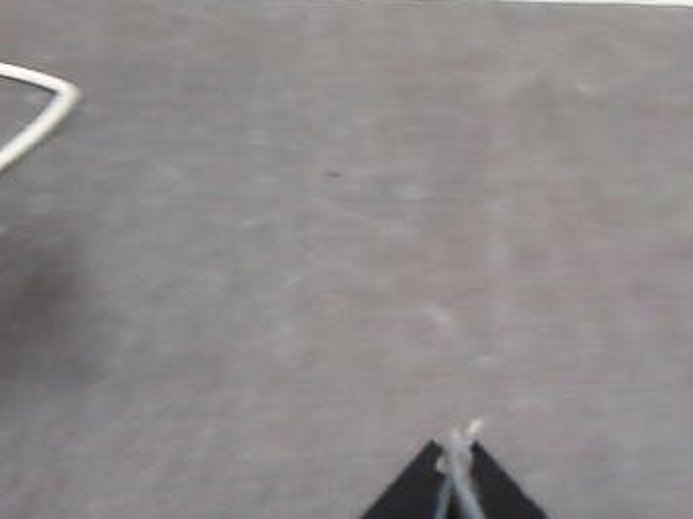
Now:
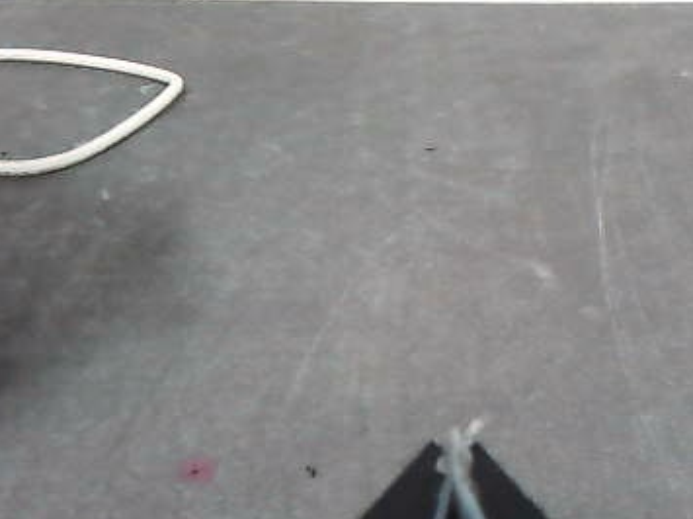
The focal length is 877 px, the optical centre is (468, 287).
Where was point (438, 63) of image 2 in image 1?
[340, 71]
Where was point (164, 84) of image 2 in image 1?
[53, 93]
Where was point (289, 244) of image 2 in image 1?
[192, 288]
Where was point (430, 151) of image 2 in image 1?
[333, 176]
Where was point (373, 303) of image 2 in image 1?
[277, 354]
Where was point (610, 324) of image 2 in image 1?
[505, 374]
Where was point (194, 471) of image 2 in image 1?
out of view
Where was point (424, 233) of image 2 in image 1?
[327, 273]
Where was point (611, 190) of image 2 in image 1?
[509, 223]
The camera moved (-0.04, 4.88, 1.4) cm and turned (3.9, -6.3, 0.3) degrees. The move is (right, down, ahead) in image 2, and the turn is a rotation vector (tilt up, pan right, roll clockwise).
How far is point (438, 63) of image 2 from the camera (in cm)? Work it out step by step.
Same point in image 1: (340, 71)
Lens distortion: small
Corrected for the turn = (340, 71) rotated by (-3.9, 6.3, -0.3) degrees = (438, 136)
Disparity in y = 136 - 63 = 73 px
Pixels from centre = 136 - 287 = -151 px
Depth = (focal length * move down - pixels from centre * move ahead) / disparity = (877 * 4.88 - (-151) * 1.4) / 73 = (4279.76 - (-211.4)) / 73 = 4491.16 / 73 = 61.5 cm
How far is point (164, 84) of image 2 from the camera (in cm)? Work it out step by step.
Same point in image 1: (53, 93)
Lens distortion: small
Corrected for the turn = (53, 93) rotated by (-3.9, 6.3, -0.3) degrees = (169, 164)
Disparity in y = 164 - 84 = 80 px
Pixels from centre = 164 - 287 = -123 px
Depth = (focal length * move down - pixels from centre * move ahead) / disparity = (877 * 4.88 - (-123) * 1.4) / 80 = (4279.76 - (-172.2)) / 80 = 4451.96 / 80 = 55.6 cm
